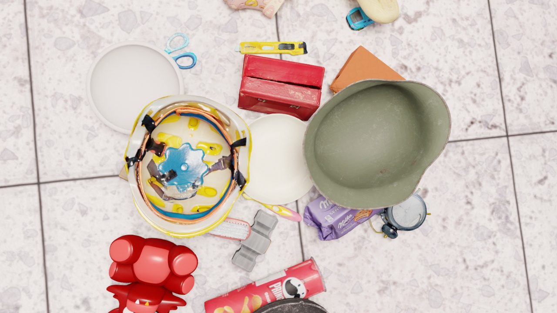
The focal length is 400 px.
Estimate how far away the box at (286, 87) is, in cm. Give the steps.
Edge pixels: (240, 82), (321, 95)
Actual span: about 15.9 cm
Span in the image = sqrt((321 - 240)^2 + (95 - 82)^2) = 82 px
Depth = focal length * actual span / span in the image = 400 * 15.9 / 82 = 77.6 cm
